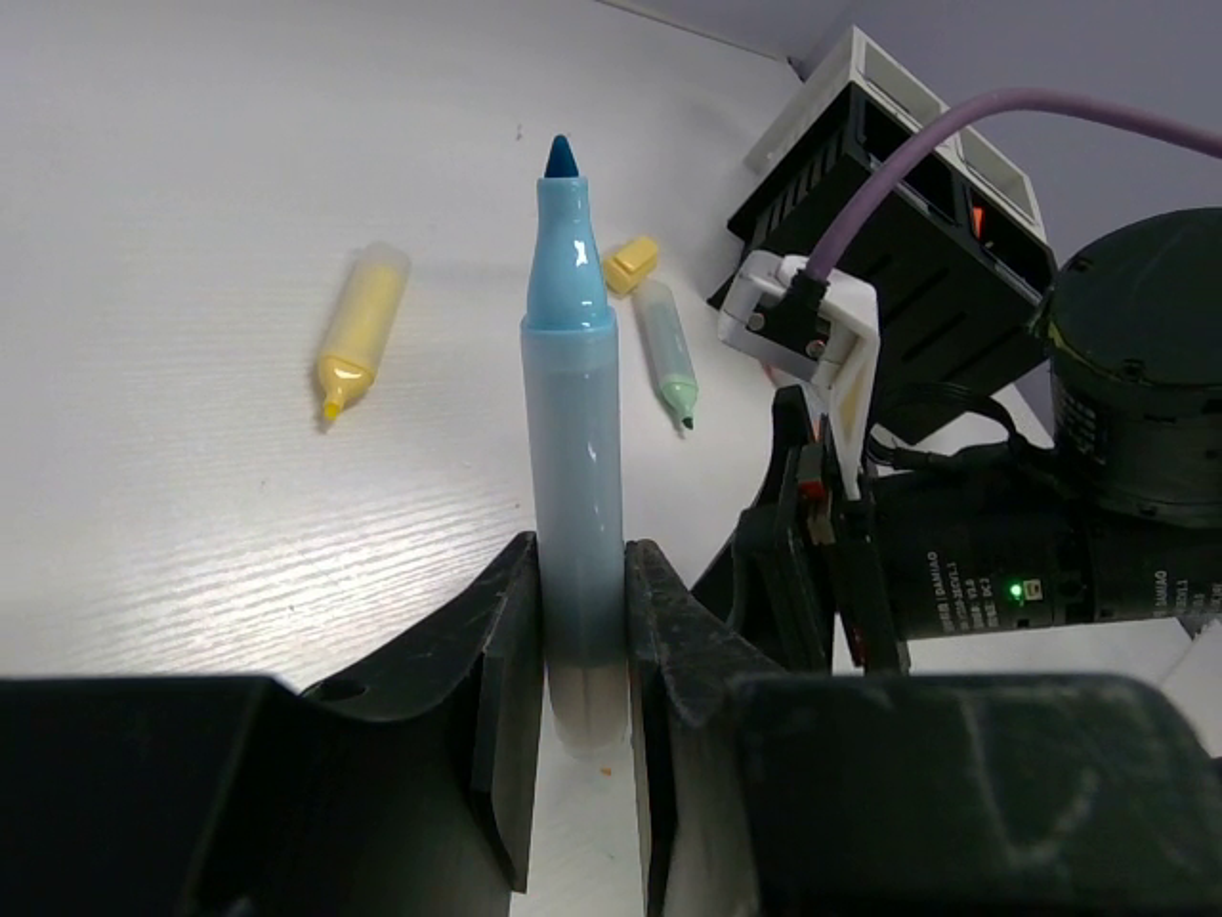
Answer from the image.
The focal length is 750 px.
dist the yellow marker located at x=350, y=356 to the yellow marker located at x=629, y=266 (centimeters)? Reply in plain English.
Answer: Straight line: 18.9 cm.
